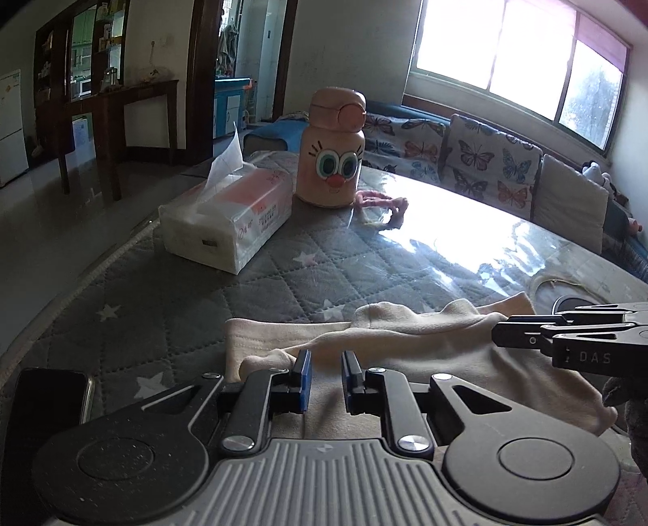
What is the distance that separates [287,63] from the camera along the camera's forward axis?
163.0 cm

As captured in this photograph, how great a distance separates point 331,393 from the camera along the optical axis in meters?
0.164

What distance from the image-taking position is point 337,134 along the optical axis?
12.64 inches

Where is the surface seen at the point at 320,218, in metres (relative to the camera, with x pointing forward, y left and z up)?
(0.358, 0.007, 0.079)

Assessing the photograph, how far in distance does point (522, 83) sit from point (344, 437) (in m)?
2.997

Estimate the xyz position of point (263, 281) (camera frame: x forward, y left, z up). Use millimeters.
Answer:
(257, 55, 2)

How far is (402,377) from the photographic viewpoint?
0.315 feet

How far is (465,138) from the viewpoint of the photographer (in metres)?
1.466

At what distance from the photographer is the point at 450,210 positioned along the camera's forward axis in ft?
1.497

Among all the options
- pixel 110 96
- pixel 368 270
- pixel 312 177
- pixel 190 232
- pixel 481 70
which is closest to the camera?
pixel 190 232

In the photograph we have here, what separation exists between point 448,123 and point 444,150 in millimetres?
198

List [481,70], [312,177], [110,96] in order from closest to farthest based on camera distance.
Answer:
[312,177], [110,96], [481,70]

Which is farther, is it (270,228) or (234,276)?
(270,228)

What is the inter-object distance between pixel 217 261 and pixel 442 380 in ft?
0.711

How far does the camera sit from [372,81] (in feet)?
5.229

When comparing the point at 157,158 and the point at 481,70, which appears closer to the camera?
the point at 481,70

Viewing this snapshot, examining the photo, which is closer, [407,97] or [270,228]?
[270,228]

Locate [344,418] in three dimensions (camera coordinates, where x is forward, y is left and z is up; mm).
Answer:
(151, -10, -73)

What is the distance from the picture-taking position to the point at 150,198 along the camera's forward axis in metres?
1.764

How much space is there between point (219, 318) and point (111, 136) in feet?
6.967

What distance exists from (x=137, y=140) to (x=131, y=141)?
0.321 ft

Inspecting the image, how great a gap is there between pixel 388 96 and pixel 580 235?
1.525 m

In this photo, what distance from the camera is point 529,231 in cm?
47.1
